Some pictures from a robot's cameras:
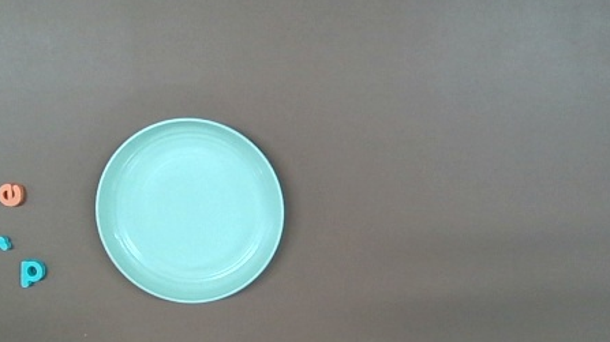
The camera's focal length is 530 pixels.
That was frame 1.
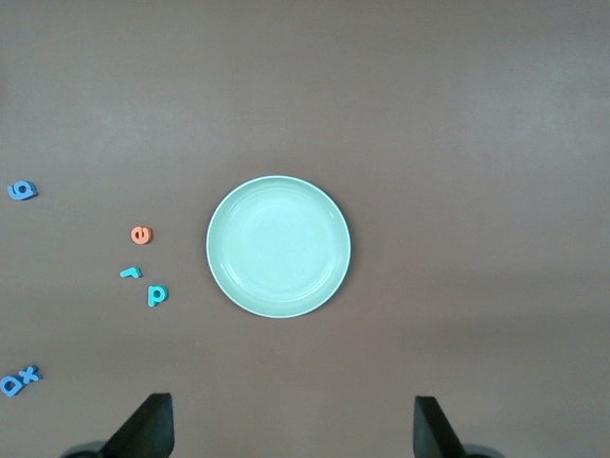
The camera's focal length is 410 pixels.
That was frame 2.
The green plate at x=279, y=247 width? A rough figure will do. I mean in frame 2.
200 millimeters

